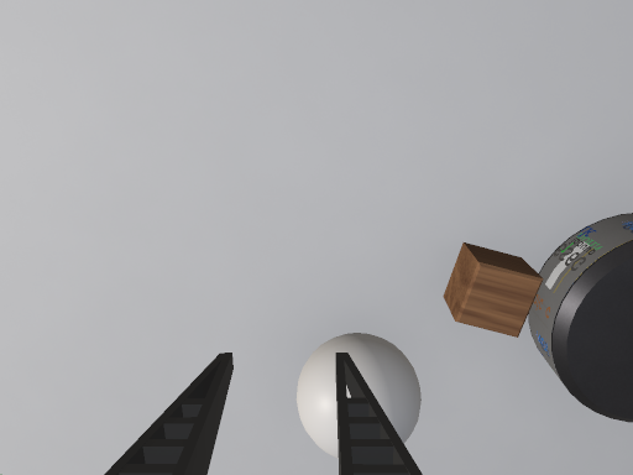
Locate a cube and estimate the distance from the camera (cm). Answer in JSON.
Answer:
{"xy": [491, 290], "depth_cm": 20.3}

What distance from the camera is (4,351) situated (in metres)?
0.252

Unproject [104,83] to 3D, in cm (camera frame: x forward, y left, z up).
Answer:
(21.1, 8.8, 6.4)

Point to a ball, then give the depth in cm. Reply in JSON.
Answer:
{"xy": [377, 372], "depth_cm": 19.9}

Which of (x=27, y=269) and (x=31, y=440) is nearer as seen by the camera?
(x=27, y=269)

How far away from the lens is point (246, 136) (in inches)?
8.46

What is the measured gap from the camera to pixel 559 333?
201 mm

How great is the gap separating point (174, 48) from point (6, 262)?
0.128m

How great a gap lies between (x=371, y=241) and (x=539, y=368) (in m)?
0.104

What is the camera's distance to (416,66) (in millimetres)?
204

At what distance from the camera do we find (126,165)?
221mm

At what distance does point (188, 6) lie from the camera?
0.658 feet

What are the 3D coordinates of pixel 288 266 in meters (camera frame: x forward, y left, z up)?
(0.232, 0.013, -0.013)

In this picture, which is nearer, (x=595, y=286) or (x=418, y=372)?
(x=595, y=286)

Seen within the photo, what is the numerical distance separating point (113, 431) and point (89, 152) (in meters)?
0.144

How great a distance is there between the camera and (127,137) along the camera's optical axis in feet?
0.712

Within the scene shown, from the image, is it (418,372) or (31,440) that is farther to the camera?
(31,440)

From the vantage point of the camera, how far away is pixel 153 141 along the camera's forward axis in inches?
8.55

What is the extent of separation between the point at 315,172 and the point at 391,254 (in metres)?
0.050
